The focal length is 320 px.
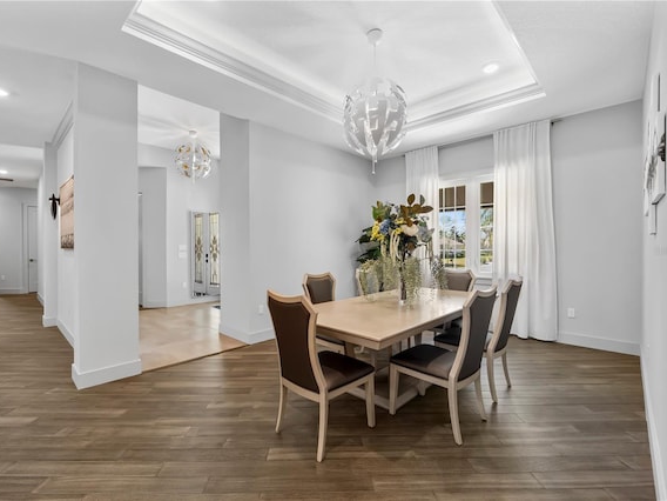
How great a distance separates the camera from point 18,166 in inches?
241

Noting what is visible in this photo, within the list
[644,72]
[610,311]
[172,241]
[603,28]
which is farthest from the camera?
[172,241]

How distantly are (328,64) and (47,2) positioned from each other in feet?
7.26

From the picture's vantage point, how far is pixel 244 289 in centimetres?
409

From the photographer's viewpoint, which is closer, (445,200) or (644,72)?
(644,72)

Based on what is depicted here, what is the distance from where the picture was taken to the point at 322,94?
12.8ft

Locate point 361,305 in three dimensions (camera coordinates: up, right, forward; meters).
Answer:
(-0.46, 0.23, 2.73)

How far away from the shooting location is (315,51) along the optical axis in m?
3.04

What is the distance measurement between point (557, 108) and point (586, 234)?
1.52 meters

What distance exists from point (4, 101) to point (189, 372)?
3.68 m

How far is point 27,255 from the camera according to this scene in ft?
26.9

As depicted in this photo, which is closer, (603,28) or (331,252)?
(603,28)

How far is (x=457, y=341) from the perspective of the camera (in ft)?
9.10

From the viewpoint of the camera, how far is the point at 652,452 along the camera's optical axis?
1.91 m

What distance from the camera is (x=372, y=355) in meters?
2.82

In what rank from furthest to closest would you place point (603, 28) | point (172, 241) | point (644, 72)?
point (172, 241), point (644, 72), point (603, 28)

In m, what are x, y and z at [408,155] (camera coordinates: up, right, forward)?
(1.59, 1.24, 5.49)

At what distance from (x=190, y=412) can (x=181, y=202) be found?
16.8ft

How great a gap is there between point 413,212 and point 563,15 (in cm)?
162

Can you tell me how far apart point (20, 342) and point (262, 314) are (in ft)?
10.1

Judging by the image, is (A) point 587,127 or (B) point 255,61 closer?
(B) point 255,61

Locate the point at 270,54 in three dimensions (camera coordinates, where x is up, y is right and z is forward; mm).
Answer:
(1888, -613, 3086)

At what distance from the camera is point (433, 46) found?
3.02 m
